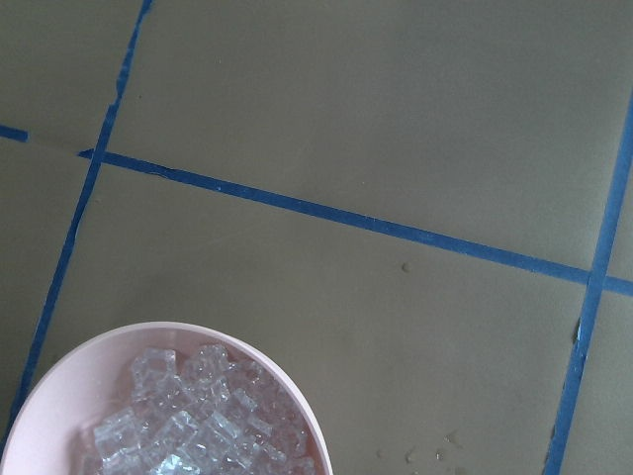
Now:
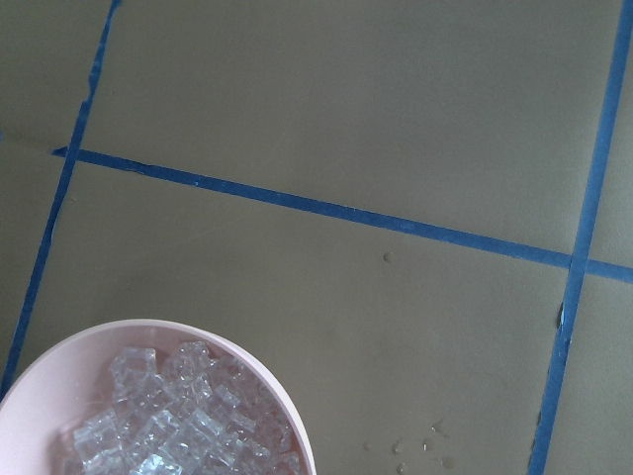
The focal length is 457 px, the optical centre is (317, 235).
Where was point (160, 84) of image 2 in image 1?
[186, 90]
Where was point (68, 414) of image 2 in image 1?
[89, 411]
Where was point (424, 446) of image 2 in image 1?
[437, 456]
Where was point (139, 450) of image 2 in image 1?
[158, 450]
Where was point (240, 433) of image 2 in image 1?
[258, 437]
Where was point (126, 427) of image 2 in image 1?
[145, 426]
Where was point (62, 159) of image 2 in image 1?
[88, 161]
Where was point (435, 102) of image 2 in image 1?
[457, 115]
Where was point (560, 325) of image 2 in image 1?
[576, 340]
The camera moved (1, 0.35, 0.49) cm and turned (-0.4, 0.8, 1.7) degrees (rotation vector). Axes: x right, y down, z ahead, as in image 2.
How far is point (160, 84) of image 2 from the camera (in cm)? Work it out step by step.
In image 1: (186, 90)
Lens distortion: small
With the camera's turn undone = (186, 90) rotated by (0.4, -0.8, -1.7) degrees = (174, 90)
Parallax in x = 174 − 160 = 14 px
Pixels from centre = 174 − 317 = -143 px
Depth = (focal length × move right − pixels from centre × move ahead) / parallax = (457 × 1 − (-143) × 0.49) / 14 = (457 − (-70.07)) / 14 = 527.07 / 14 = 37.6 cm
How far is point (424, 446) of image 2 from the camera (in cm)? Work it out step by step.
In image 1: (437, 456)
Lens distortion: small
With the camera's turn undone = (437, 456) rotated by (0.4, -0.8, -1.7) degrees = (436, 448)
Parallax in x = 436 − 424 = 12 px
Pixels from centre = 436 − 317 = 119 px
Depth = (focal length × move right − pixels from centre × move ahead) / parallax = (457 × 1 − 119 × 0.49) / 12 = (457 − 58.31) / 12 = 398.69 / 12 = 33.2 cm
